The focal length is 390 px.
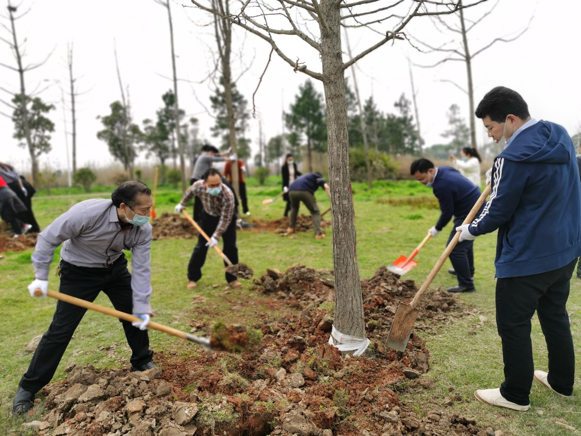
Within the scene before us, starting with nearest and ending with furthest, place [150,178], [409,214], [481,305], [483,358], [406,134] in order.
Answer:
1. [483,358]
2. [481,305]
3. [409,214]
4. [150,178]
5. [406,134]

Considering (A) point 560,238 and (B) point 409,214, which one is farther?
(B) point 409,214

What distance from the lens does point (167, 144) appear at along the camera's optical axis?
34094 mm

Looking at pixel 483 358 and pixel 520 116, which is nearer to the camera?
pixel 520 116

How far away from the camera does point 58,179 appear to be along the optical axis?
94.0 ft

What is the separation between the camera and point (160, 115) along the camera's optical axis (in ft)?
112

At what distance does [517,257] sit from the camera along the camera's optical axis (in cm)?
263

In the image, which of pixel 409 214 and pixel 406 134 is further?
pixel 406 134

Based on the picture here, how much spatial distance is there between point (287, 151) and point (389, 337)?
1612 inches

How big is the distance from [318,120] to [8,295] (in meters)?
31.1

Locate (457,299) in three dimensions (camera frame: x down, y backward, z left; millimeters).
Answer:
(996, -4852, -2055)

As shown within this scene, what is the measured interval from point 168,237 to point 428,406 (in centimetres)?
817

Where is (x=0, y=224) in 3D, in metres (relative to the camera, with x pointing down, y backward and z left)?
(0.19, -11.09, 8.15)

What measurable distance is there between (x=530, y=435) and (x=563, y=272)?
1072 mm

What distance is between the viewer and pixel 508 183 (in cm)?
259

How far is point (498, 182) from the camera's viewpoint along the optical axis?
2.68 meters

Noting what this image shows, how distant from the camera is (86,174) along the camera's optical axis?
23438mm

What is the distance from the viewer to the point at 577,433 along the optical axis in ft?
8.18

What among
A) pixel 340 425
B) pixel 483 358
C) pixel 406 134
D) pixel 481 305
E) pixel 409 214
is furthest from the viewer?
pixel 406 134

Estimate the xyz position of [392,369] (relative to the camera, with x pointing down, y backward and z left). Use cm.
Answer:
(122, -318, -83)

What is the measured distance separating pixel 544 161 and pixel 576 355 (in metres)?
1.97

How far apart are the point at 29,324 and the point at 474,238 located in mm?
5012

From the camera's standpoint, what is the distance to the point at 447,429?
252 centimetres
